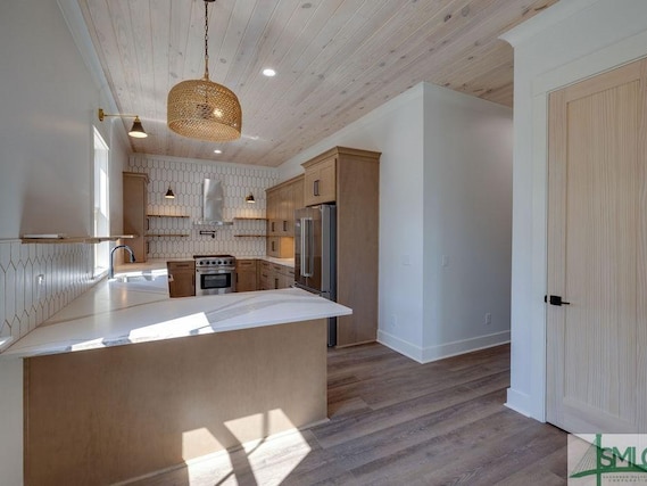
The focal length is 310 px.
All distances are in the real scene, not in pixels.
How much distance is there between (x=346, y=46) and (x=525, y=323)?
8.64ft

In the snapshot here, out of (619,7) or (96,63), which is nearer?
(619,7)

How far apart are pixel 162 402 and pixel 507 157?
426cm

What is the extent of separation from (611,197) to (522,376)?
56.0 inches

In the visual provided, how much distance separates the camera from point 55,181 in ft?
6.45

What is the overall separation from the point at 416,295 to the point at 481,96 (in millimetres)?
2393

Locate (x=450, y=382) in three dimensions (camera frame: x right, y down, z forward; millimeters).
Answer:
(1180, 1291, 2878)

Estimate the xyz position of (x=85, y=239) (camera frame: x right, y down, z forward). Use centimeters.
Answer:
(-134, -2, 178)

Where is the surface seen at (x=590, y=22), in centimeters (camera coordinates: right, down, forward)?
(173, -142, 200)

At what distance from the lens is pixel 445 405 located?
2.51 m

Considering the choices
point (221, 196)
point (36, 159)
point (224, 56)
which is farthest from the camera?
point (221, 196)

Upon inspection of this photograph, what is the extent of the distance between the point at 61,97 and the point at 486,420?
370 centimetres

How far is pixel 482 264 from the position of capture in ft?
12.2

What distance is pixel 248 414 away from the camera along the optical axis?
2046mm

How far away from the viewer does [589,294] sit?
2015 mm

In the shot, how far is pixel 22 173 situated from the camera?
1.54 meters

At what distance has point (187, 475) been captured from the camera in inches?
70.4

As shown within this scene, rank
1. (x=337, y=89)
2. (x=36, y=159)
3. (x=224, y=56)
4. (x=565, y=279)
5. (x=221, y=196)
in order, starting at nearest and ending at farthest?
(x=36, y=159) → (x=565, y=279) → (x=224, y=56) → (x=337, y=89) → (x=221, y=196)

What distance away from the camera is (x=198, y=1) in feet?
6.77

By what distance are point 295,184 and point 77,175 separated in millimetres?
3377

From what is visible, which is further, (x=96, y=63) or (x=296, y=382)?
(x=96, y=63)

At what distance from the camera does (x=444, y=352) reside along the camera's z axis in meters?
3.48

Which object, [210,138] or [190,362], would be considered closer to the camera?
[190,362]
